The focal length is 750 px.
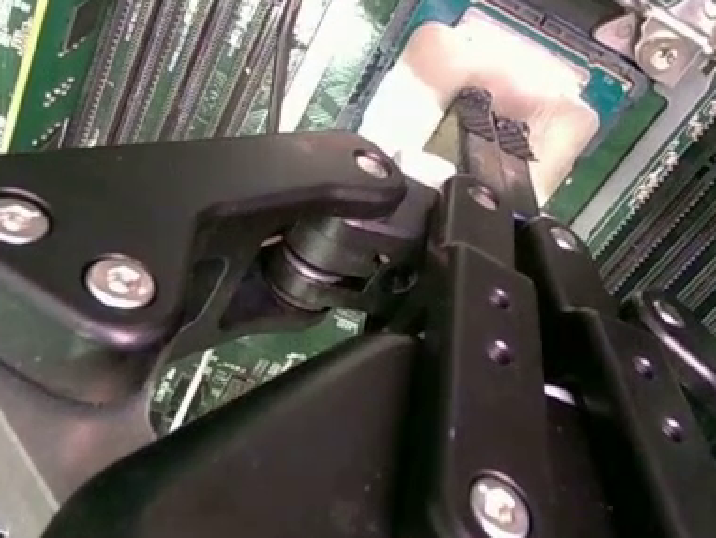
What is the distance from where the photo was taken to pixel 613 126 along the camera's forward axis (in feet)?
0.497

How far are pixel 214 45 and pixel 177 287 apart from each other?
91 mm

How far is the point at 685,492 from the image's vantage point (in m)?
0.075

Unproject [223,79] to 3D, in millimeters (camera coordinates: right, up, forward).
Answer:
(-28, 40, 156)

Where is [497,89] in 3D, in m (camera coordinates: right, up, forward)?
(0.028, 0.036, 0.145)

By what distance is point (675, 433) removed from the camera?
0.084 m

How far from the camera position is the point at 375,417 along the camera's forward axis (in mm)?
75

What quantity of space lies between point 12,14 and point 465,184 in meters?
0.104

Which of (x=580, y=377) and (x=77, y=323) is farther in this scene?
(x=580, y=377)

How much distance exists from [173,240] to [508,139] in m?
0.084

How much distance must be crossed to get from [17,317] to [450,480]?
0.131ft

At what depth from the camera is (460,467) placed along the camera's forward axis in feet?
0.214

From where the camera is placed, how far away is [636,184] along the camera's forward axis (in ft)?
0.526

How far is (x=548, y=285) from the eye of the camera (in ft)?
0.358

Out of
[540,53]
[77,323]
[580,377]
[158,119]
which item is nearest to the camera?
[77,323]

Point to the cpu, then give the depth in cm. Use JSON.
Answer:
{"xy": [450, 59], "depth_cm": 14.2}

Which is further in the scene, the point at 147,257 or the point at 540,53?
the point at 540,53

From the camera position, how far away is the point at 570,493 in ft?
0.257
